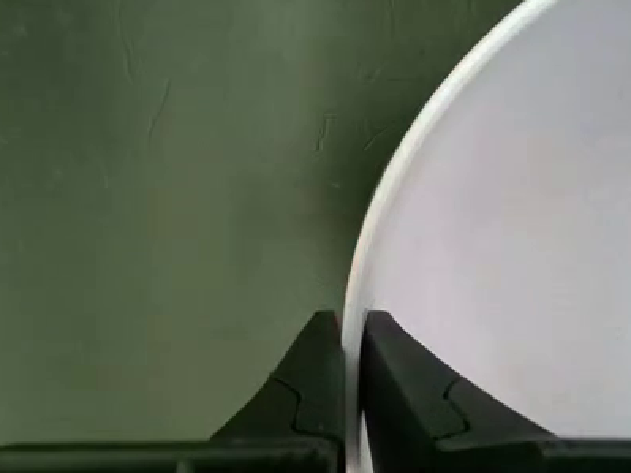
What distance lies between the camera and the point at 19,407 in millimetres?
218

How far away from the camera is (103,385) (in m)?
0.212

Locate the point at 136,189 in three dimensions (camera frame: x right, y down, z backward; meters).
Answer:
(-0.067, -0.018, -0.190)

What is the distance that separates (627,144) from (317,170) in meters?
0.097

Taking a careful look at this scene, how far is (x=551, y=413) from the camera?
0.128 meters

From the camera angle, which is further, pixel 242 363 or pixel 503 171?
pixel 242 363

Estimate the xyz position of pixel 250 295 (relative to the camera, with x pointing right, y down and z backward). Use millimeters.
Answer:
(-25, 22, -196)

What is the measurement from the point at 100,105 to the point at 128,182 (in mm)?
29

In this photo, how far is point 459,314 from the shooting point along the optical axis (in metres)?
0.116

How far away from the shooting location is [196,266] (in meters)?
0.195

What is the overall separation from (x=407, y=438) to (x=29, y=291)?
18.8 cm

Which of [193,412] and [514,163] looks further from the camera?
[193,412]

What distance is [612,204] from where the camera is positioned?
0.388 feet

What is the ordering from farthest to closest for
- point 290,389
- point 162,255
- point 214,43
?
point 162,255 → point 214,43 → point 290,389

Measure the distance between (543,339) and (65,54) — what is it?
0.587 feet

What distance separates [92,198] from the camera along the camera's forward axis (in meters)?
0.193

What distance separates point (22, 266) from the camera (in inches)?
7.96

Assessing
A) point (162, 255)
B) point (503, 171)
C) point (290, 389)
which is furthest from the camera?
point (162, 255)

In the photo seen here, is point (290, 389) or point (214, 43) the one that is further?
point (214, 43)

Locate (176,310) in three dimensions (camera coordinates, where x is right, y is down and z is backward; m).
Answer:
(-0.055, 0.029, -0.200)

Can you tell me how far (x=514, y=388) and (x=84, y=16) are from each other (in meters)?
0.180

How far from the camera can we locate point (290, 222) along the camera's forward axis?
7.38 inches

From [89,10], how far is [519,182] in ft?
0.505
